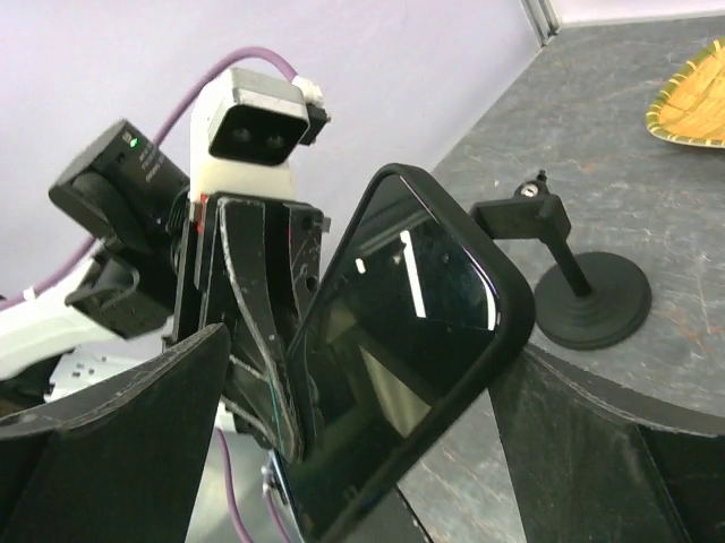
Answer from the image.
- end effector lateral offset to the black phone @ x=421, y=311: 2.0 centimeters to the right
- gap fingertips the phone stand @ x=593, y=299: 36.9 centimeters
